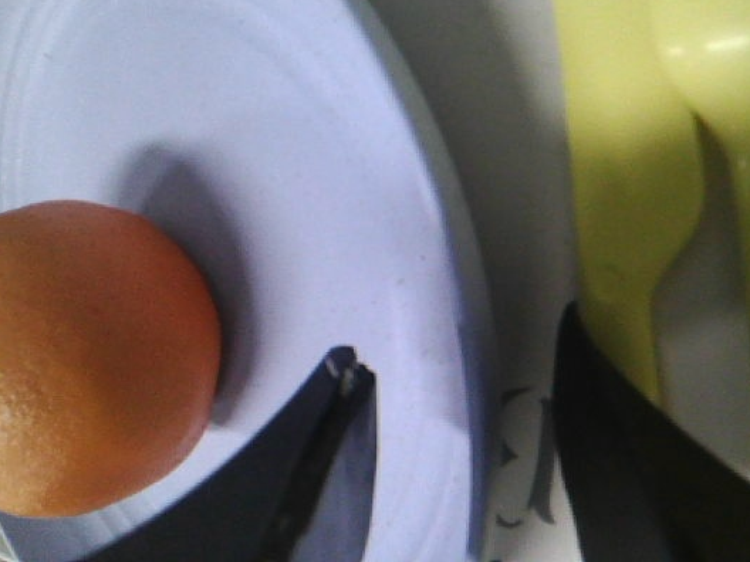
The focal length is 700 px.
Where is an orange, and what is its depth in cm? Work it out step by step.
Location: (107, 327)
Edges: (107, 207), (107, 504)
Size in the image = 504 - 207 = 297 px
Real size ≈ 6.5 cm
Depth = focal length × real size / size in the image = 700 × 6.5 / 297 = 15.3 cm
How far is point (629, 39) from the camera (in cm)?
10.8
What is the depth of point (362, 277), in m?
0.152
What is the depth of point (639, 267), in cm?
11.4
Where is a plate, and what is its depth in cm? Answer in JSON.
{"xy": [199, 78], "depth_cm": 17.1}
